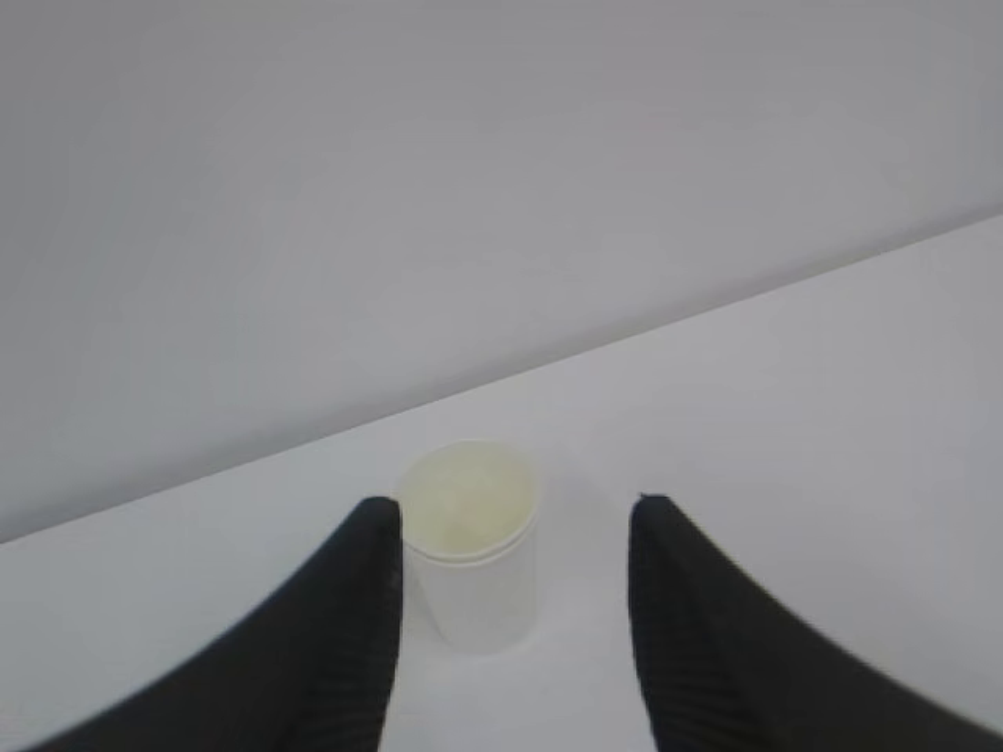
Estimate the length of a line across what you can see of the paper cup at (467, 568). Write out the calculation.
Real span ≈ 10.1 cm
Endpoints: (467, 442), (467, 650)
Span in pixels = 650 - 442 = 208 px
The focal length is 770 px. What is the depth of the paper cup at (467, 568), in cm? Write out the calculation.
Depth = focal length · real span / span in pixels = 770 · 10.1 / 208 = 37.4 cm
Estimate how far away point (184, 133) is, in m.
0.397
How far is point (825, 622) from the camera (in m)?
0.374
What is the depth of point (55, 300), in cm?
42.6
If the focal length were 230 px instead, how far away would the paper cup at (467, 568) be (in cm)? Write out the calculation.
Depth = focal length · real span / span in pixels = 230 · 10.1 / 208 = 11.2 cm
